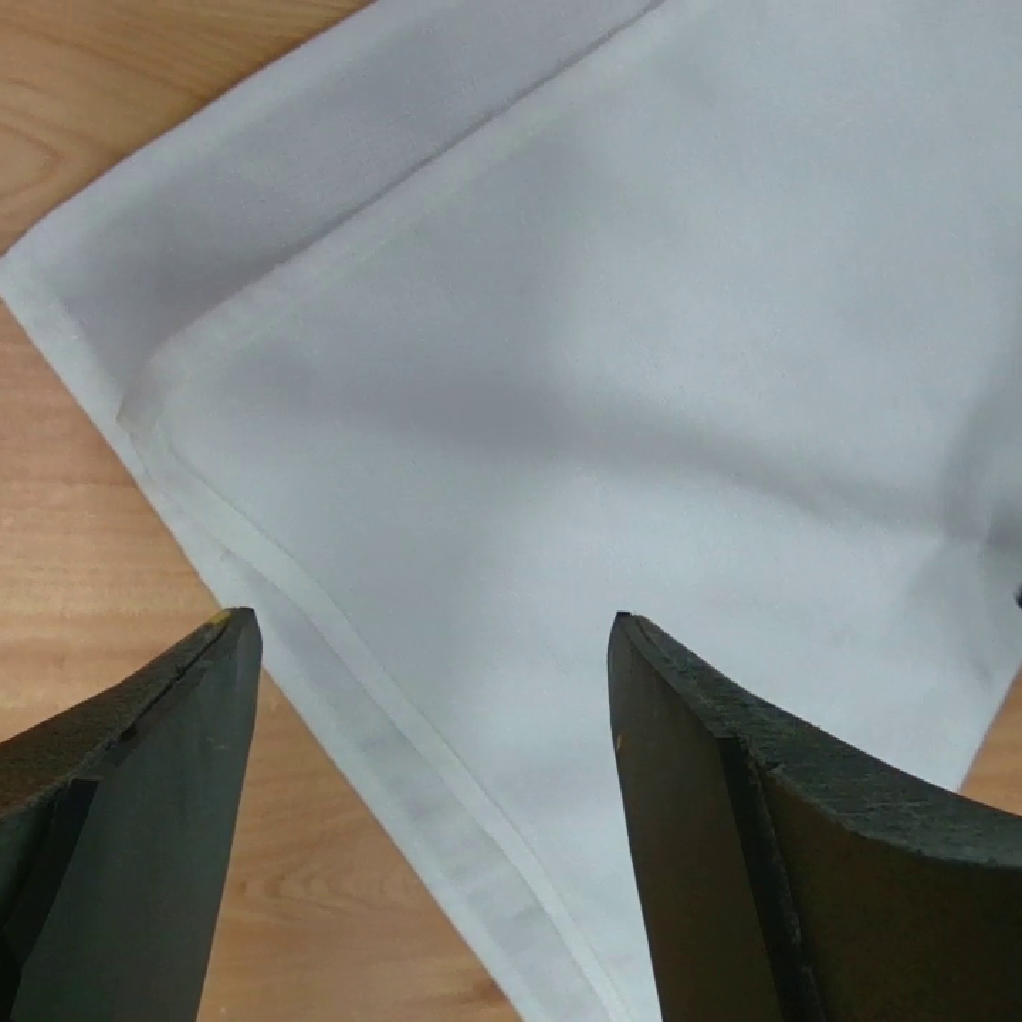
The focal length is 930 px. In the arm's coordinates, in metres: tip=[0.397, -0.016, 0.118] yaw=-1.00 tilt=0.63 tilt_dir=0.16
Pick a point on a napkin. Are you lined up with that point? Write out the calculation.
Napkin: at (660, 310)
Where the gripper would land if it went straight down: (328, 475)
Gap right in the image: about 0.094 m
Gap up in the image: about 0.042 m
Image right, in the arm's axes = (cos(yaw), sin(yaw)) = (cos(-1.00), sin(-1.00)) = (0.540, -0.841)
Image up, in the arm's axes = (-sin(yaw), cos(yaw)) = (0.841, 0.540)
Move = gap right * image right + gap up * image up = 0.094 * (0.540, -0.841) + 0.042 * (0.841, 0.540) = (0.086, -0.056) m
New position = tip + move = (0.397, -0.016) + (0.086, -0.056) = (0.483, -0.072) m
Length of the move = sqrt(0.086^2 + (-0.056)^2) = 0.103 m
Lined up (within 0.02 m)? 0.103 >= 0.02, so no
